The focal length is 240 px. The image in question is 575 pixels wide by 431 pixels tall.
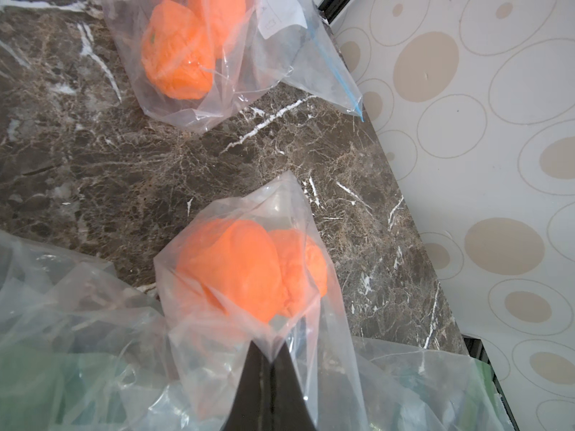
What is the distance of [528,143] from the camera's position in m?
0.416

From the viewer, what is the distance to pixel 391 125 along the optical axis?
53.5 cm

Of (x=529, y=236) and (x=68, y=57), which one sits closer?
(x=68, y=57)

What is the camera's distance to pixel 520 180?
0.434m

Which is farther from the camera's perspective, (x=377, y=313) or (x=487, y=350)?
(x=487, y=350)

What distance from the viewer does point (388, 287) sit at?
0.384 metres

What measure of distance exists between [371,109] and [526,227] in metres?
0.340

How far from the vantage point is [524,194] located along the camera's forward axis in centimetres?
43.6

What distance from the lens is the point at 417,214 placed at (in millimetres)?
555

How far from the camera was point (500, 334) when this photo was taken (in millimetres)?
522

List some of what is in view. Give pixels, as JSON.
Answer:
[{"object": "clear zip-top bag", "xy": [262, 202]}]

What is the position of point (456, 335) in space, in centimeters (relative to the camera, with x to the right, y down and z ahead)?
(31.4, 21.1, 48.5)

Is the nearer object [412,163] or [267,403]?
[267,403]

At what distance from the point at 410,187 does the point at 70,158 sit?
1.874ft

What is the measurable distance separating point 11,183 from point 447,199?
617mm

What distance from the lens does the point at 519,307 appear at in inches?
19.27

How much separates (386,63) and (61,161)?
0.558 meters

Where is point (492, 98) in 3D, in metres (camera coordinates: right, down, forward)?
(0.332, -0.179, 0.426)
